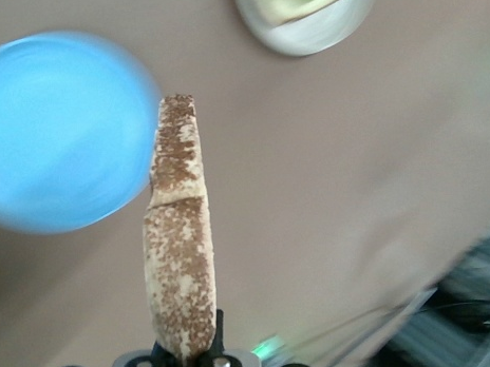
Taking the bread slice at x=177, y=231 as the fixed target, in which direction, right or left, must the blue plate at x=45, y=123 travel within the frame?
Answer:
right
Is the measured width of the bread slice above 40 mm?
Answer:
no
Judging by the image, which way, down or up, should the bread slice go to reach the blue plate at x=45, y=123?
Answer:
up
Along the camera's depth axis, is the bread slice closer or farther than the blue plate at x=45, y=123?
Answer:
closer
